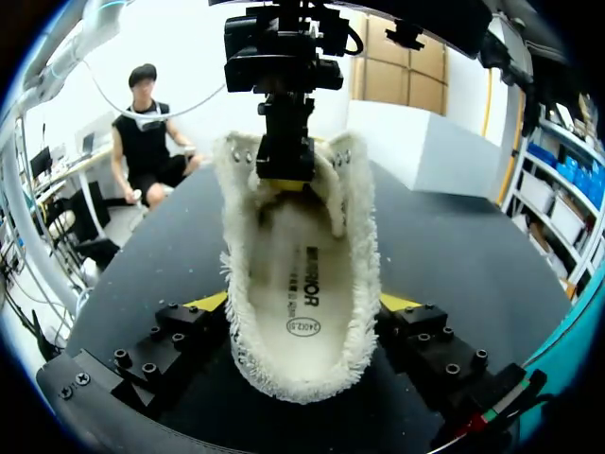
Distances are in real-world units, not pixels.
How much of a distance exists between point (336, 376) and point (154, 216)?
0.26 metres

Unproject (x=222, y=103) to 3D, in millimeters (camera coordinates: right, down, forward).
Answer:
(-606, -914, 1247)

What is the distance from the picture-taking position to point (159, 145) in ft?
3.47

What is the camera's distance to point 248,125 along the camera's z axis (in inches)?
53.78

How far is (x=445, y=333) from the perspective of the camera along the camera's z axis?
5.5cm

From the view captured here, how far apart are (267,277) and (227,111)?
5.159 feet

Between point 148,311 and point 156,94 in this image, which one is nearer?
point 148,311

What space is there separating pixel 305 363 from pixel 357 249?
58mm

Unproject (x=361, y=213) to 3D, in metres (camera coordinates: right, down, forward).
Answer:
(0.029, -0.005, 0.094)

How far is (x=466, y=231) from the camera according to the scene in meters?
0.21

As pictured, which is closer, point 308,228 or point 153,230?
point 308,228

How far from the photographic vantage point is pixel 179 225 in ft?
0.63

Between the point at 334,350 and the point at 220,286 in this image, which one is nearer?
the point at 334,350

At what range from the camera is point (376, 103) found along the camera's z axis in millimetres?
383

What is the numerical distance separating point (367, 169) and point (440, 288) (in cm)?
12.6

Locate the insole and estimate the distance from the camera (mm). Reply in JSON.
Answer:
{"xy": [298, 255], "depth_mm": 131}

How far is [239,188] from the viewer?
10.3cm

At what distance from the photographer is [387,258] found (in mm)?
169
